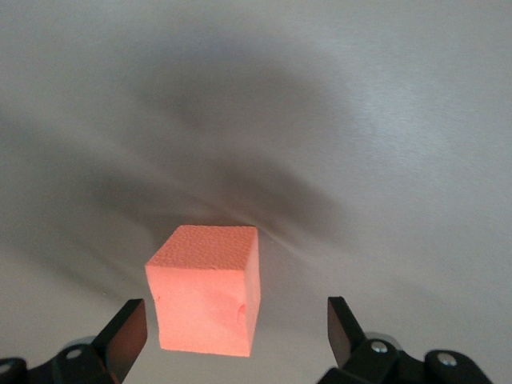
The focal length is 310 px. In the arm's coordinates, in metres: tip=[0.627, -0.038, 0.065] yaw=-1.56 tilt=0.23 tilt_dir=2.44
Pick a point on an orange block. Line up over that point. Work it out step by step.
Orange block: pixel (206, 290)
Where the gripper would land: (237, 305)
Gap right in the picture ~ -0.017 m
Gap up in the picture ~ 0.008 m
Picture right, in the arm's axes = (cos(yaw), sin(yaw)) = (cos(-1.56), sin(-1.56)) = (0.011, -1.000)
Picture up, in the arm's axes = (-sin(yaw), cos(yaw)) = (1.000, 0.011)
Move = gap right * picture right + gap up * picture up = -0.017 * (0.011, -1.000) + 0.008 * (1.000, 0.011) = (0.008, 0.017) m
Goal = tip + move = (0.627, -0.038) + (0.008, 0.017) = (0.635, -0.021) m
Distance to move = sqrt(0.008**2 + 0.017**2) = 0.019 m
Lined up to begin with (within 0.02 m)? 0.019 < 0.02, so yes
